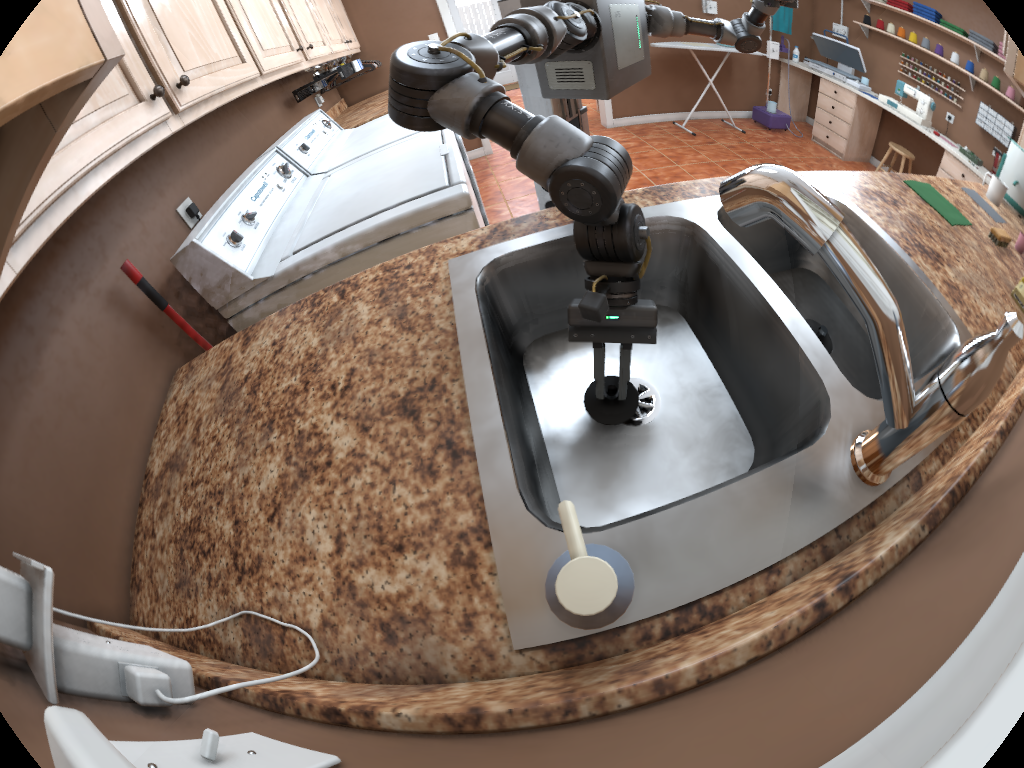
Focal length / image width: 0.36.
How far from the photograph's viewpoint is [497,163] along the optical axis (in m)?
2.74

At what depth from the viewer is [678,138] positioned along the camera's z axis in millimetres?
2511

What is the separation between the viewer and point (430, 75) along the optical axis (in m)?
0.28

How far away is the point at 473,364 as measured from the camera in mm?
417

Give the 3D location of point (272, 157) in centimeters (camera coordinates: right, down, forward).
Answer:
(-82.5, -78.0, 90.1)

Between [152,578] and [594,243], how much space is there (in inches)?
34.32

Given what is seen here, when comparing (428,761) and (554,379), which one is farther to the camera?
(554,379)

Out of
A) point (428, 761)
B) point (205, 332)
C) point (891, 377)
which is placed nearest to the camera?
point (428, 761)

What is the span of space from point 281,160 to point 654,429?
1.40m

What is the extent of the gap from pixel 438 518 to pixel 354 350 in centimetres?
28.0

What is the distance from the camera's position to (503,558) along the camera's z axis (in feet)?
0.97

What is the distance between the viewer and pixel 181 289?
2.245ft

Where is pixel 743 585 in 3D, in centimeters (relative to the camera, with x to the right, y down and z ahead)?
(19.7, 17.2, 23.6)

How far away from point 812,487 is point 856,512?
0.06 metres

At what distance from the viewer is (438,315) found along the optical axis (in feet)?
1.58

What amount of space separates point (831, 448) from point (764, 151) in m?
3.47

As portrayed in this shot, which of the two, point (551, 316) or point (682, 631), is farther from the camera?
point (551, 316)

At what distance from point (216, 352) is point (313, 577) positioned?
580 millimetres

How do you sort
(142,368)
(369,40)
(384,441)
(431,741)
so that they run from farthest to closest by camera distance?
(369,40) > (142,368) > (384,441) > (431,741)

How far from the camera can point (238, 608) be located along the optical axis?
30.7 cm

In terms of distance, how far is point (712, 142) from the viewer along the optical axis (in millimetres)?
2402

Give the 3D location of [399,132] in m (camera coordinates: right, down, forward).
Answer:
(-0.427, -0.954, 1.117)

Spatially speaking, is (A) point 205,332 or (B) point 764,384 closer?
(B) point 764,384
